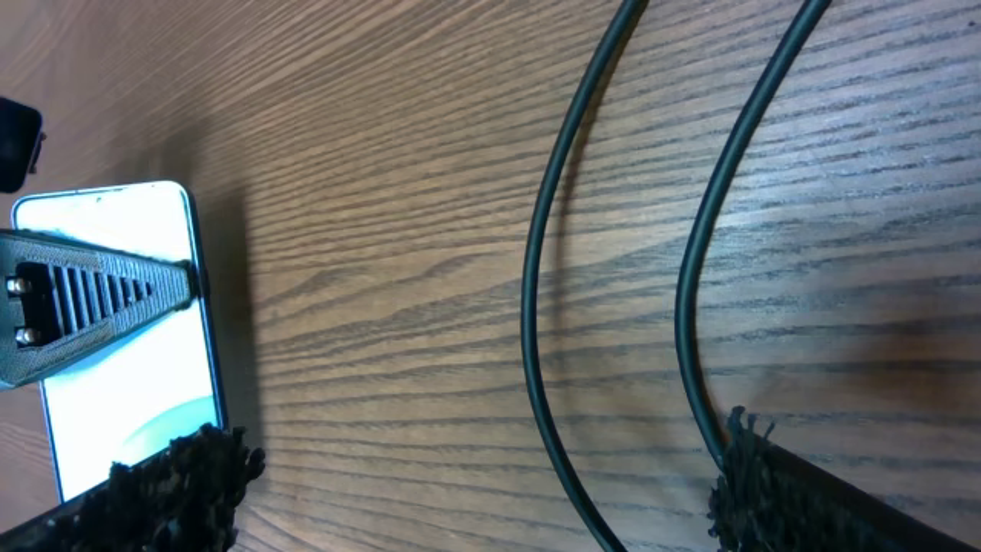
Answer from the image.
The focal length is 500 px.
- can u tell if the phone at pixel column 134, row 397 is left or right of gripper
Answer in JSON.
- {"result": "left"}
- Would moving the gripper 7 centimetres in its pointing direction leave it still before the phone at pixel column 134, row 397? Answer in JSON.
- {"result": true}
